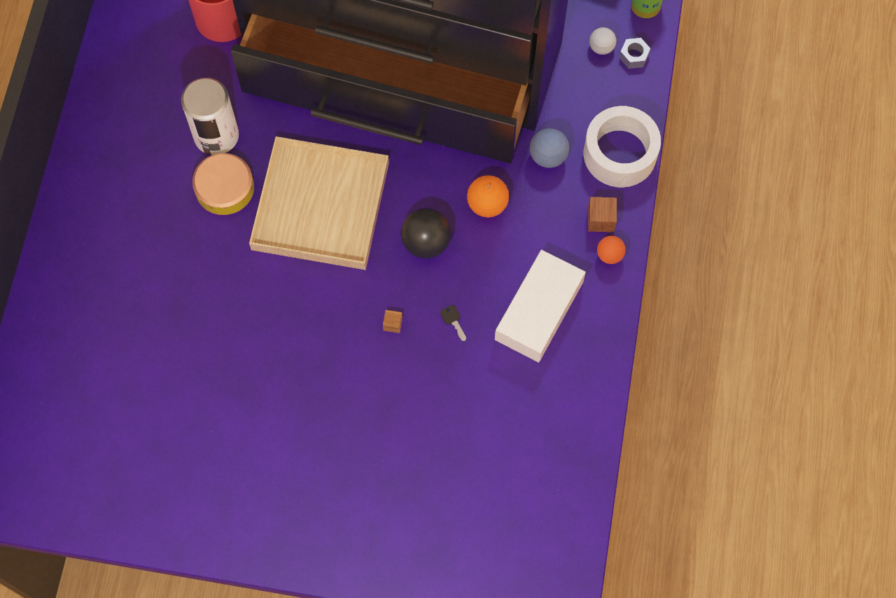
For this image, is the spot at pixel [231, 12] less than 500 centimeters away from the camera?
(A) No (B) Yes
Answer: (B) Yes
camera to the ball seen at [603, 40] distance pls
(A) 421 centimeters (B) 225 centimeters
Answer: (B) 225 centimeters
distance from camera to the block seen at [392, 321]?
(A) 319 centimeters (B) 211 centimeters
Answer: (B) 211 centimeters
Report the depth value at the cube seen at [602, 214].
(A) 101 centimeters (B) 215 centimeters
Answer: (B) 215 centimeters
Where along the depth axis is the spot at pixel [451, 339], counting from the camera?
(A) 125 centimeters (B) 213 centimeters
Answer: (B) 213 centimeters
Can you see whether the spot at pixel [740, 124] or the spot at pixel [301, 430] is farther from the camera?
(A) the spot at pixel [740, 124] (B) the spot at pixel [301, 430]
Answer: (A) the spot at pixel [740, 124]
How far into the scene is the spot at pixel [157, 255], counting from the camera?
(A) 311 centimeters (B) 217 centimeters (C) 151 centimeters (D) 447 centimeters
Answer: (B) 217 centimeters
